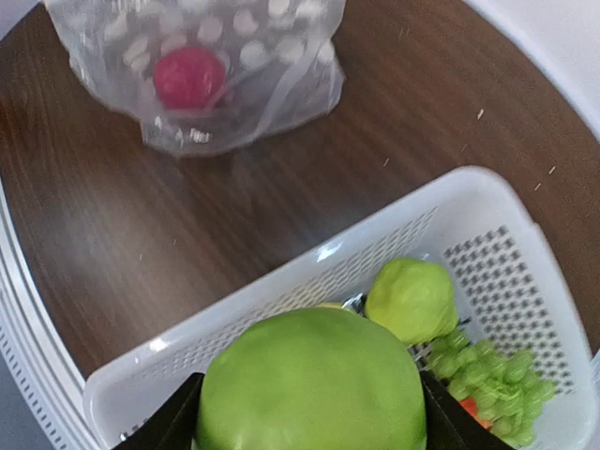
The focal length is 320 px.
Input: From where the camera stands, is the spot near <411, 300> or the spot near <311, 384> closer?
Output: The spot near <311, 384>.
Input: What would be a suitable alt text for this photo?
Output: A gripper holds a rounded green object over a white basket containing green grapes, with a clear plastic bag on the dark brown surface nearby.
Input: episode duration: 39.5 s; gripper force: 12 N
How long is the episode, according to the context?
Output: The episode lasts 39.5 s.
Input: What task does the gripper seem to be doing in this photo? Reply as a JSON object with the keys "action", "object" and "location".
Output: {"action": "picking up or placing", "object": "large rounded green item", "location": "white basket"}
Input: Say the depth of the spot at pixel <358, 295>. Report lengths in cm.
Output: 27.9 cm.
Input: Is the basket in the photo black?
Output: No, the basket is white.
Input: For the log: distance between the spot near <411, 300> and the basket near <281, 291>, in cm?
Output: 9.7 cm.
